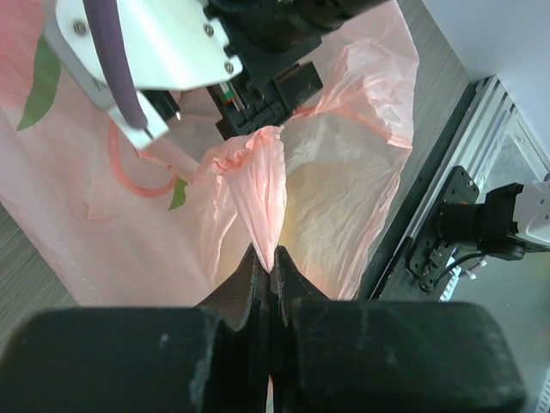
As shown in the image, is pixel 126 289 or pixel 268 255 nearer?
pixel 268 255

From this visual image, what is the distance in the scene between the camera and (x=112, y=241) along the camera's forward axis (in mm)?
305

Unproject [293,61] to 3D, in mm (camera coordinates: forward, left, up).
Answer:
(202, -11, 88)

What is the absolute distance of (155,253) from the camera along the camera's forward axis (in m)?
0.314

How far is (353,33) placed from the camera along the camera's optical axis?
28.0 centimetres

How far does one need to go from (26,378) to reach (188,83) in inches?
5.91

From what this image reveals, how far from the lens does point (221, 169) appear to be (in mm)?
138

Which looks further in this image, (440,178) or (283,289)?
(440,178)

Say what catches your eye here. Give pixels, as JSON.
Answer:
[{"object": "crinkly pink plastic bag", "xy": [344, 185]}]

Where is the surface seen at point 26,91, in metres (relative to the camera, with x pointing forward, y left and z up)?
(0.279, 0.209, 0.098)

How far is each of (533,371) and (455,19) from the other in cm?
65.2

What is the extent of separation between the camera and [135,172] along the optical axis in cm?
31.2

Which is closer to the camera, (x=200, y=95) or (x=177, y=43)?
(x=177, y=43)

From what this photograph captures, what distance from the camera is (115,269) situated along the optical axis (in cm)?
30.7

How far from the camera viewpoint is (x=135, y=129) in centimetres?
15.1

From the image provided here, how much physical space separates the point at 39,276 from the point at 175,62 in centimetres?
23.3

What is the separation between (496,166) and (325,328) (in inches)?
27.18

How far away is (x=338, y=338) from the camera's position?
0.032m
